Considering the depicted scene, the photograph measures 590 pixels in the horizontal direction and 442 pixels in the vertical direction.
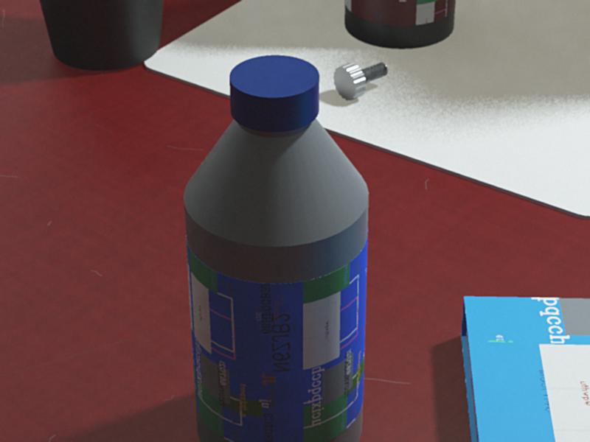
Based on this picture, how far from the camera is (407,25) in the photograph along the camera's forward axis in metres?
0.814

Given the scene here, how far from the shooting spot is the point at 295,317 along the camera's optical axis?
493 mm

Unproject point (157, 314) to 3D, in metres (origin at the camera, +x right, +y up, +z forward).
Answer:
(-0.059, -0.041, 0.620)

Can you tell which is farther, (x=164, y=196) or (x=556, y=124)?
(x=556, y=124)

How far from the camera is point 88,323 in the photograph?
0.615m

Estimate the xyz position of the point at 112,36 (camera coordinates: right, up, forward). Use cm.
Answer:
(-10.0, 10.2, 78.9)

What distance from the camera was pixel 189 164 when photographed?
2.371ft

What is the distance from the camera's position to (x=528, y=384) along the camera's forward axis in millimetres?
548

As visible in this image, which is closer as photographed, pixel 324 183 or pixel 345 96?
pixel 324 183

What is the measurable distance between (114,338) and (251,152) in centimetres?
16.1

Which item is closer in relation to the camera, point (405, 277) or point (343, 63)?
point (405, 277)

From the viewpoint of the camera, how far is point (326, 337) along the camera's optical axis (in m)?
0.503

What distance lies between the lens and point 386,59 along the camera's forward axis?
81.2cm

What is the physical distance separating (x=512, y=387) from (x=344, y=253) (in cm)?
10.2

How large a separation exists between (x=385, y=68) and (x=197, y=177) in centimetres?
30.2

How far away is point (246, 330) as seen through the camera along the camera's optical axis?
0.497 meters

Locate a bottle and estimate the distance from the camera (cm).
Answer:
[277, 267], 48.0 cm

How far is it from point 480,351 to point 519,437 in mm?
51
